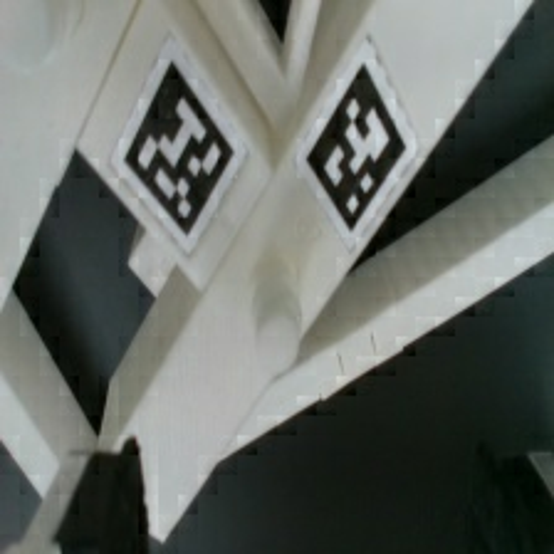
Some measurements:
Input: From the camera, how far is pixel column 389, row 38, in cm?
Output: About 9.9 cm.
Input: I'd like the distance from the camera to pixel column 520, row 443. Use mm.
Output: About 322 mm.
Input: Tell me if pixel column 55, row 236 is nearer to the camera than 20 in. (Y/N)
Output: Y.
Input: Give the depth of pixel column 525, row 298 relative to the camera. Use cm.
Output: About 26.7 cm.
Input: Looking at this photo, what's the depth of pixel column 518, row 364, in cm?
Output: About 28.8 cm.
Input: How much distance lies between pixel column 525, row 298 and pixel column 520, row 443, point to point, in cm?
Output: About 9.4 cm.
